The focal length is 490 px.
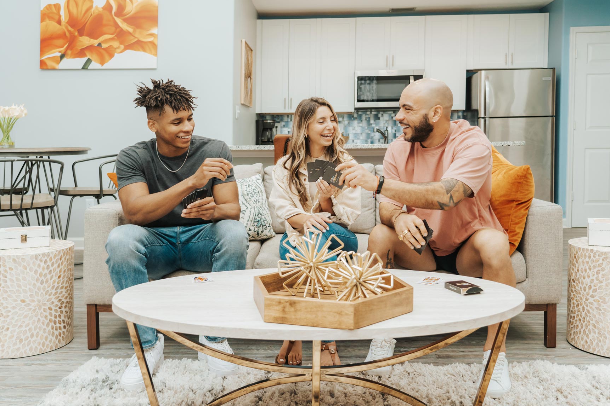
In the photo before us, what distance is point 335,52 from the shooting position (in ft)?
19.5

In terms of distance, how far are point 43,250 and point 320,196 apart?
3.68ft

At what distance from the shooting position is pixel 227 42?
4.33 metres

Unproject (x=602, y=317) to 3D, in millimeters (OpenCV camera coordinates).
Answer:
(1123, 435, 1880)

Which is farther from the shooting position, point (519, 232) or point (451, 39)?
point (451, 39)

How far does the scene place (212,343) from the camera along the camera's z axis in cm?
174

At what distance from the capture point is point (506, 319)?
43.8 inches

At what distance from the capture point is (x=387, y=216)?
191 centimetres

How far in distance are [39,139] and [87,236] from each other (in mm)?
2955

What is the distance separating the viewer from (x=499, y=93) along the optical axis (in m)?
5.55

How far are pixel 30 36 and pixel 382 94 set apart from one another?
3650 millimetres

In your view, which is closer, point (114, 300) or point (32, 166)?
point (114, 300)

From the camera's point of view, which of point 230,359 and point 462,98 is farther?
point 462,98

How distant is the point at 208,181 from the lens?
6.66 feet

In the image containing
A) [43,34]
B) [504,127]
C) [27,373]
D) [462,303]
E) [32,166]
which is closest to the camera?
[462,303]

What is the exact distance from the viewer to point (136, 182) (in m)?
1.94

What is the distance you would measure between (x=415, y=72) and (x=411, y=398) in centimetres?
501

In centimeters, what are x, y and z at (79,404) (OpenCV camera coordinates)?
(-67, 60, 145)

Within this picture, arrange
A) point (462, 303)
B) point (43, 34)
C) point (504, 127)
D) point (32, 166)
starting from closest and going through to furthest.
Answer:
1. point (462, 303)
2. point (32, 166)
3. point (43, 34)
4. point (504, 127)

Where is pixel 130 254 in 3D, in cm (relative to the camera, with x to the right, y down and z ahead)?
(-63, 19, 176)

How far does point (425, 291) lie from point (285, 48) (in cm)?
513

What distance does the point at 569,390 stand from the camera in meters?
1.56

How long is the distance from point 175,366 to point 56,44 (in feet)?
12.1
